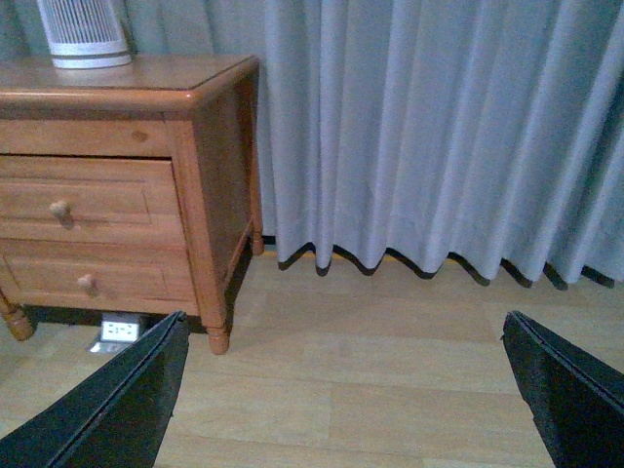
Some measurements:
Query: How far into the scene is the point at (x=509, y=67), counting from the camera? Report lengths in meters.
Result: I'd say 0.68 meters.
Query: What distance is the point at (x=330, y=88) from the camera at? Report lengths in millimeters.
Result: The camera is 732 millimeters from the point at (x=330, y=88).
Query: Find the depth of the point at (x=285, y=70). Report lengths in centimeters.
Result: 73 centimeters from the camera.
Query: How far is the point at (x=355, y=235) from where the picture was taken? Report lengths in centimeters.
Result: 93 centimeters, roughly.
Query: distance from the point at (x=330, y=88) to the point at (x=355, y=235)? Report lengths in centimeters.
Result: Approximately 35 centimeters.
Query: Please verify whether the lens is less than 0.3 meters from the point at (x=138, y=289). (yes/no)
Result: No
